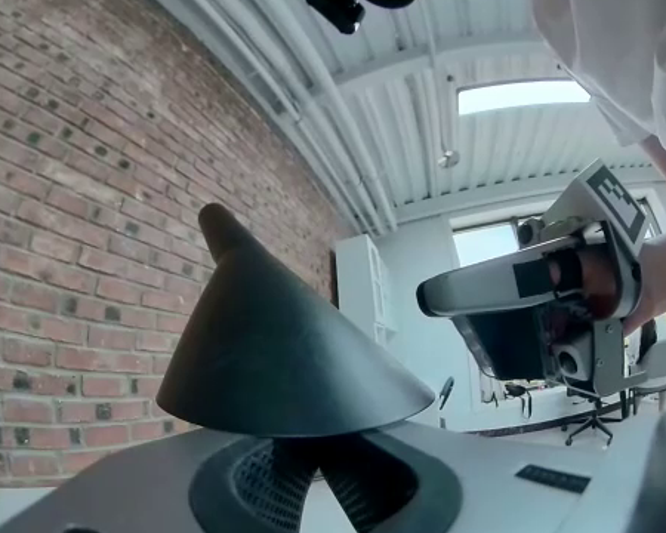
Input: What depth does the camera see the point at x=326, y=181 at (metres)? Roughly is fine. Return JSON.
Output: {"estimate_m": 2.0}
Input: closest to cam between the point at x=142, y=434 and the point at x=290, y=139? Return JSON.
Output: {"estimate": "point at x=142, y=434"}
Input: Find the distance between the point at x=326, y=181 and the point at x=298, y=178. (Unit: metres) Roughly is fine. Return JSON.
Output: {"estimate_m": 0.5}
Input: Tell me the distance between the camera and the point at x=403, y=285. (Unit: metres) Roughly is fine. Return JSON.
Output: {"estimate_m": 2.6}
Input: What's the range from the camera to the point at x=298, y=178 (metres)? Roughly is fine. Return JSON.
Output: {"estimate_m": 1.6}
Input: Okay, the point at x=403, y=187 versus the point at x=277, y=250: which one's closer to the camera? Return JSON.
Output: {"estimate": "point at x=277, y=250"}
